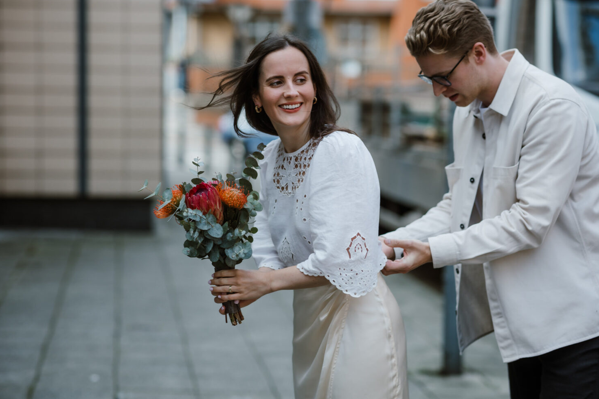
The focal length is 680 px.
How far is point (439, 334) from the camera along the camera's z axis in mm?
5497

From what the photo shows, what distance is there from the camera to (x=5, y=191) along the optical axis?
8834mm

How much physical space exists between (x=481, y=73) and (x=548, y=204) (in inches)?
20.3

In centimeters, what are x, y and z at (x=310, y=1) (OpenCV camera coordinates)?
(15, -285, 980)

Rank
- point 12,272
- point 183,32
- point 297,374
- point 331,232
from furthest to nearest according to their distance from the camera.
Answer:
point 183,32
point 12,272
point 297,374
point 331,232

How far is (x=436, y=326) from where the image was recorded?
18.7 ft

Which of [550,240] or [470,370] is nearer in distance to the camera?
[550,240]

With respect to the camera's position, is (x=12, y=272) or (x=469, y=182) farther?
(x=12, y=272)

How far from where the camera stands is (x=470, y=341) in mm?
2665

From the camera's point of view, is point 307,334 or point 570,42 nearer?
point 307,334

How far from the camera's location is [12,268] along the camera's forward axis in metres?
6.78

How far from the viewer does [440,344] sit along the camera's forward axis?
5215mm

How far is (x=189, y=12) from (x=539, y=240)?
91.9ft

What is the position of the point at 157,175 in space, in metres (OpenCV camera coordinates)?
(-1.92, -0.33, 9.18)

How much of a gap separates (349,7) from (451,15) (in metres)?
38.1

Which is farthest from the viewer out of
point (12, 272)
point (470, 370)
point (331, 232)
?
point (12, 272)

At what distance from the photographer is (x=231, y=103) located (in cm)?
238

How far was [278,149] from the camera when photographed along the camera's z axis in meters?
2.40

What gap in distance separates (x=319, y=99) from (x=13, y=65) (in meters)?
7.52

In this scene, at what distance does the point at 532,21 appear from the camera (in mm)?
5273

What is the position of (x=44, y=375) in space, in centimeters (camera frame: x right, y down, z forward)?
(-157, 108, 418)

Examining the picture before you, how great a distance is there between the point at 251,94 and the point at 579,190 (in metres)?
1.13

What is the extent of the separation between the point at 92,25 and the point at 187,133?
1423 cm
